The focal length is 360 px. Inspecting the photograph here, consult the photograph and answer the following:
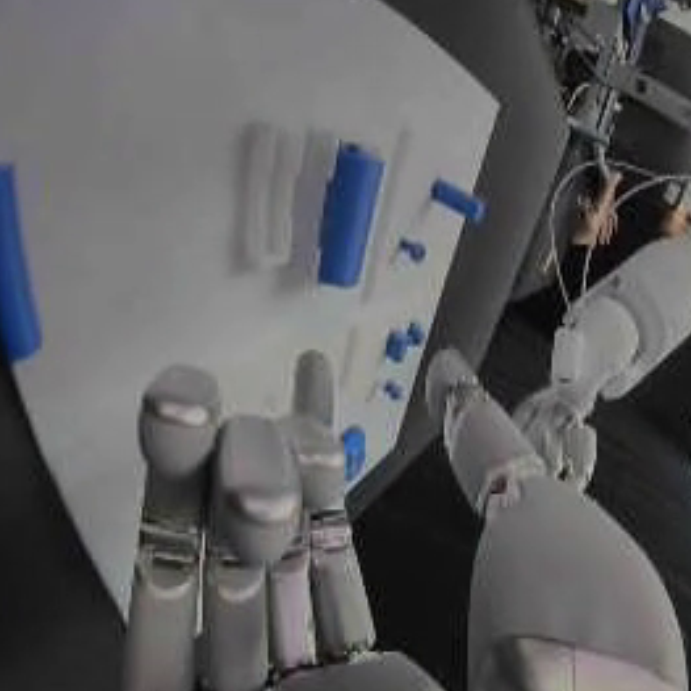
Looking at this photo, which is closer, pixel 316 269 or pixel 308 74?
pixel 308 74

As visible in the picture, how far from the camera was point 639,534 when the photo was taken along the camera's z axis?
1129mm

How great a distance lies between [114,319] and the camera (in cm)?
13.5

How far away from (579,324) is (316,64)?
1.178 feet

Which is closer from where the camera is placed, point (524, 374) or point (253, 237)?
point (253, 237)

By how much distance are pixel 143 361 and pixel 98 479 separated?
0.178ft

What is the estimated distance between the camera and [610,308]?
34.8 cm

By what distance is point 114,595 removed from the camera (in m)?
0.172

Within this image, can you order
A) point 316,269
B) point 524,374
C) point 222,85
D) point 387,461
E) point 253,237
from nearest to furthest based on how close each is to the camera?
1. point 222,85
2. point 253,237
3. point 316,269
4. point 387,461
5. point 524,374

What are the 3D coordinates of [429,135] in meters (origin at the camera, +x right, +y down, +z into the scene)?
(0.061, -0.134, 0.259)

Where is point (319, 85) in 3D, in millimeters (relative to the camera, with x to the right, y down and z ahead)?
(-15, -109, 171)

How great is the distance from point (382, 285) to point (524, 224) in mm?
438

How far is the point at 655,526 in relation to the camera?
1.191 meters

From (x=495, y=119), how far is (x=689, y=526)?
2.208 m

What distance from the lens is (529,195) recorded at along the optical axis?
54.6 cm

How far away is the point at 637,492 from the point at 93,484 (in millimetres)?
2095

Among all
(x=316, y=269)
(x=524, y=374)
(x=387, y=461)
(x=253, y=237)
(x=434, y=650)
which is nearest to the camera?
(x=253, y=237)

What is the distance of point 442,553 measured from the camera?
0.903 m

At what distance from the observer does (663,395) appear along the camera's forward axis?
6.577 feet

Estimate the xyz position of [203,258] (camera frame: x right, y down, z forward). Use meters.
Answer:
(-0.067, -0.035, 0.162)

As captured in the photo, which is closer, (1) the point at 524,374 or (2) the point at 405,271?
(2) the point at 405,271

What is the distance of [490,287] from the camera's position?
579 mm

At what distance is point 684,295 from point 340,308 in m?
0.409
